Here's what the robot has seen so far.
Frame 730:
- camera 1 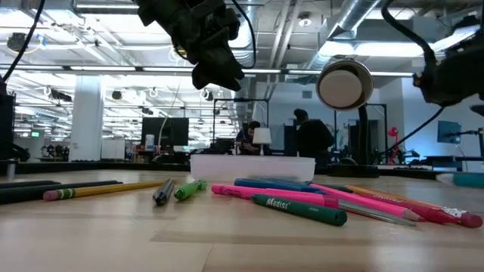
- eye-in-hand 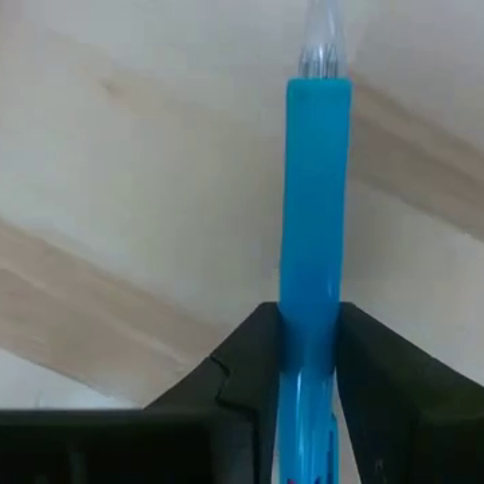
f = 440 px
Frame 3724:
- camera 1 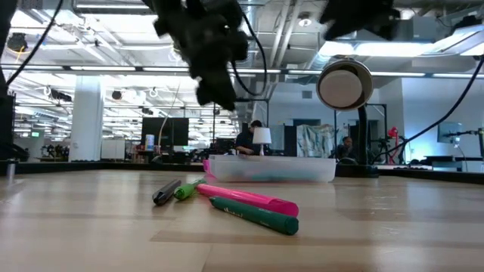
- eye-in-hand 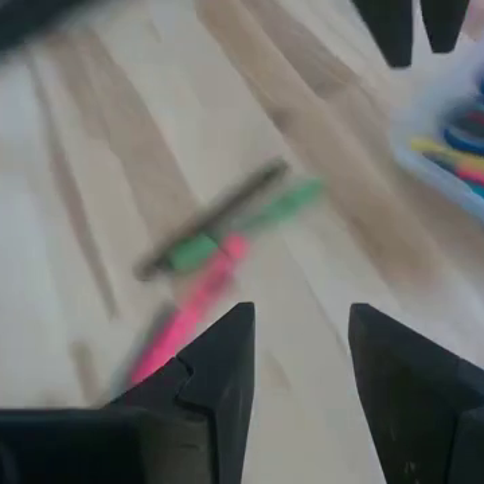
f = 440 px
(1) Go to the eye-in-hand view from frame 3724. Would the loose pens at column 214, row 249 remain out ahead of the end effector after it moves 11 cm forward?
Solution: Yes.
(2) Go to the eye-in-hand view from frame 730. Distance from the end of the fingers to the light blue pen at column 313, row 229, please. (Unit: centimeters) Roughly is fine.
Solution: 3 cm.
